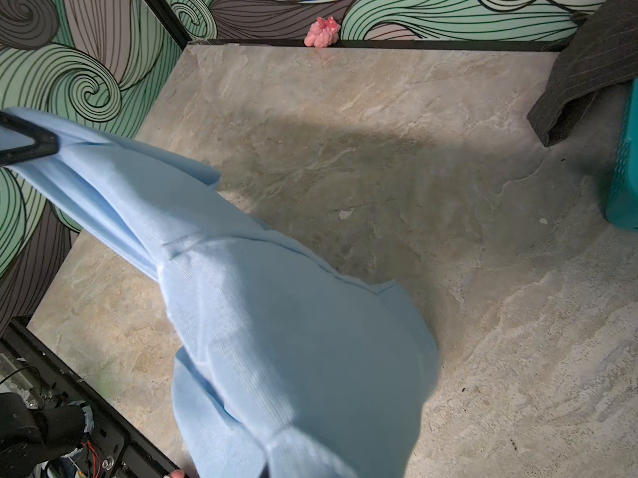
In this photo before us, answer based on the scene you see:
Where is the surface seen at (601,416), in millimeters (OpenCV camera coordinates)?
(276, 163, 276)

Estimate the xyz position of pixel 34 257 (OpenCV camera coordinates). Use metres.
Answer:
(-0.611, 0.036, 0.550)

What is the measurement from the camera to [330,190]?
0.433 m

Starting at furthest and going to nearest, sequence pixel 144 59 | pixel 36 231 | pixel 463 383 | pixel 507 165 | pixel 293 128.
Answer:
pixel 144 59
pixel 36 231
pixel 293 128
pixel 507 165
pixel 463 383

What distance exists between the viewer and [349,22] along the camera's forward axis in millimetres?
520

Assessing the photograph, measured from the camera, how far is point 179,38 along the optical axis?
2.263ft

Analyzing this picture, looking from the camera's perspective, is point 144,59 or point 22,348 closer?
point 22,348

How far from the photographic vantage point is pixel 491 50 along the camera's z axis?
1.435ft

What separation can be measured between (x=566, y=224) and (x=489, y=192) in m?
0.086

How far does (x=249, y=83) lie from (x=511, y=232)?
0.539 metres

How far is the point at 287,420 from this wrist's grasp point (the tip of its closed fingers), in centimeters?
6.5

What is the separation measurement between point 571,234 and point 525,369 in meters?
0.157

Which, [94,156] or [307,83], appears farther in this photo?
[307,83]

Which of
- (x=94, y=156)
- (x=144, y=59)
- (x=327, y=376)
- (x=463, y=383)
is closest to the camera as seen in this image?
(x=327, y=376)

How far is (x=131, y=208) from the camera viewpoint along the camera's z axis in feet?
0.639

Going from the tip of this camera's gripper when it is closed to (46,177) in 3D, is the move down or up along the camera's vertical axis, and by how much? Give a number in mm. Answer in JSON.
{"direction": "up", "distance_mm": 100}

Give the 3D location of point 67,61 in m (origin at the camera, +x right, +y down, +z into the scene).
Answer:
(-0.511, -0.337, 0.519)

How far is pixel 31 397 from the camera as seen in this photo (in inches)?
18.19

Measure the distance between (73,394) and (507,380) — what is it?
637 mm

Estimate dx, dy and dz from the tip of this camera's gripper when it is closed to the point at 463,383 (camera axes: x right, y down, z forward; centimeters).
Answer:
(16.7, 10.3, 21.7)

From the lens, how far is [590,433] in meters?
0.274

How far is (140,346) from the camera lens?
441 mm

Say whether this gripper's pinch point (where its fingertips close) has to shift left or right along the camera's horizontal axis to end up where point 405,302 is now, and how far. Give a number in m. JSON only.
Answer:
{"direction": "right", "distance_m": 0.113}

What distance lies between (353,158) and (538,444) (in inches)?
15.37

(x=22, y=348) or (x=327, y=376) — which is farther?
(x=22, y=348)

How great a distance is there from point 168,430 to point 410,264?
0.412 metres

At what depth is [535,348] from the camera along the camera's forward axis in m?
0.305
